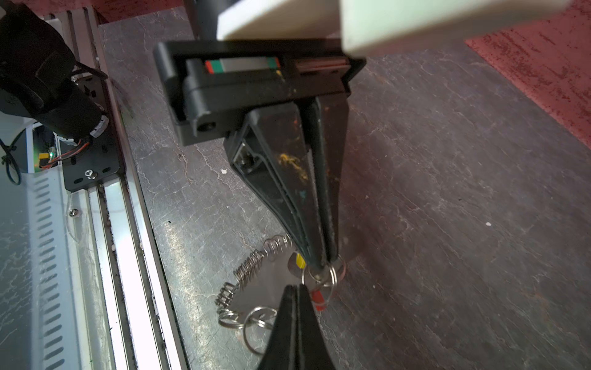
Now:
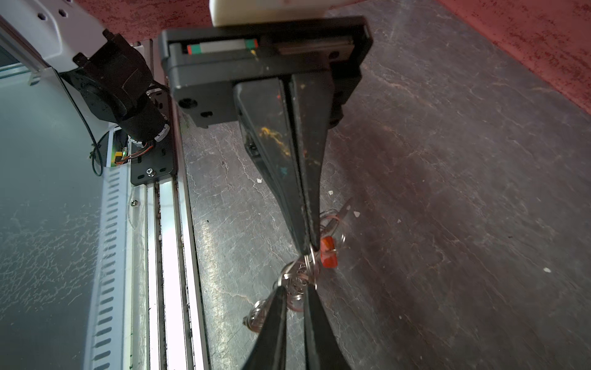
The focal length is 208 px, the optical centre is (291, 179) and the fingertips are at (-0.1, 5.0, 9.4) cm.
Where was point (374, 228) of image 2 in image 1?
[345, 206]
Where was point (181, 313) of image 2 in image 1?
[150, 325]
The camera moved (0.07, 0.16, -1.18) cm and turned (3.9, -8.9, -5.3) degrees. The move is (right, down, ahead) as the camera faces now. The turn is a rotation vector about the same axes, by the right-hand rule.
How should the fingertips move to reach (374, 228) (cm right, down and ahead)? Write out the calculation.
In image 1: (345, 206)
Lens distortion: small
With the camera's turn undone = (345, 206) rotated by (-3.9, 8.9, 5.3) degrees = (378, 229)
Parallax in x = 378 − 374 = 4 px, too small to triangulate
Estimated depth ≈ 29.5 cm
Right of the camera ≈ 11.7 cm
Down from the camera ≈ 6.4 cm
From the fingertips = (right, down, depth) − fingertips = (11.7, 6.4, 29.5) − (-0.1, 5.0, 9.4) = (11.8, 1.4, 20.1) cm
Between the fingers? no
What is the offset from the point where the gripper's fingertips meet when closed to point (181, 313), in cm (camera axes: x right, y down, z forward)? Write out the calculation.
In image 1: (150, 325)
Lens distortion: small
With the camera's turn undone = (150, 325) rotated by (-3.9, 8.9, 5.3) degrees = (175, 320)
Parallax in y = 320 − 313 = 7 px, too small to triangulate
Estimated depth ≈ 25.9 cm
Right of the camera ≈ -13.7 cm
Down from the camera ≈ 15.6 cm
From the fingertips = (right, down, depth) − fingertips = (-13.7, 15.6, 25.9) − (-0.1, 5.0, 9.4) = (-13.6, 10.6, 16.5) cm
Between the fingers? no
